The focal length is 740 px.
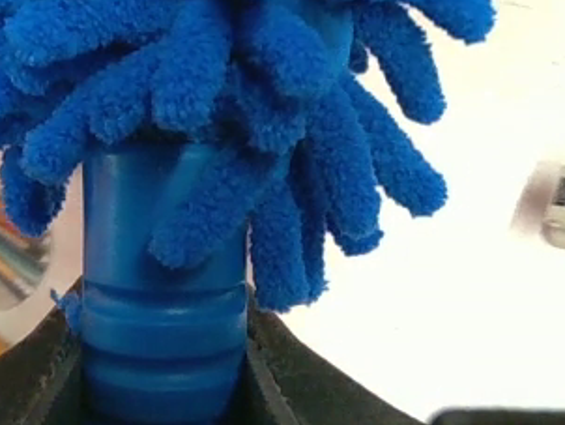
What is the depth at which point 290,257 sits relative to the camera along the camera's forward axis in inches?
4.14

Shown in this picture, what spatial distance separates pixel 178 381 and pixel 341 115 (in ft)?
0.139

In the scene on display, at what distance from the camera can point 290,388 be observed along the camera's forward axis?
9.2 centimetres

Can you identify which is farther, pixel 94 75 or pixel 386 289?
pixel 386 289

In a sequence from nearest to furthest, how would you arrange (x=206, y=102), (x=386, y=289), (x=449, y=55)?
1. (x=206, y=102)
2. (x=386, y=289)
3. (x=449, y=55)

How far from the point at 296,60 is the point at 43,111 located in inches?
1.40

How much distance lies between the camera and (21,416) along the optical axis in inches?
3.02

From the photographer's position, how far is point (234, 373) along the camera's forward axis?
0.106m

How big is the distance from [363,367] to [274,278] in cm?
28.5

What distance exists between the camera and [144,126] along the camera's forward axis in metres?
0.093

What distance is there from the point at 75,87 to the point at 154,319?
0.033 meters

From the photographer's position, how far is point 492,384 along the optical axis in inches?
13.84

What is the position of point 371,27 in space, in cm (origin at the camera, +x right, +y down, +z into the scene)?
(1.2, -2.7, 10.8)

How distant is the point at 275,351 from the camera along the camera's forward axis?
0.105 meters

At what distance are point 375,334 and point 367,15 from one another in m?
0.291

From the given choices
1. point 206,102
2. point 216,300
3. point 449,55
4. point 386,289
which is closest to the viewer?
point 206,102

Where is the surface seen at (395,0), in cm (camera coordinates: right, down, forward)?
(1.6, -3.0, 10.7)

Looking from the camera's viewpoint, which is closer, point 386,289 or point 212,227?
point 212,227

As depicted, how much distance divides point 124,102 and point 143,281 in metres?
0.026

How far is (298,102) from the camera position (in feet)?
0.300

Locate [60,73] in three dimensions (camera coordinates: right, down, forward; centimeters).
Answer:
(-2.8, -1.8, 9.1)

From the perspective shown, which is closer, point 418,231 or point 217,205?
point 217,205

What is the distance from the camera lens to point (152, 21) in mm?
89
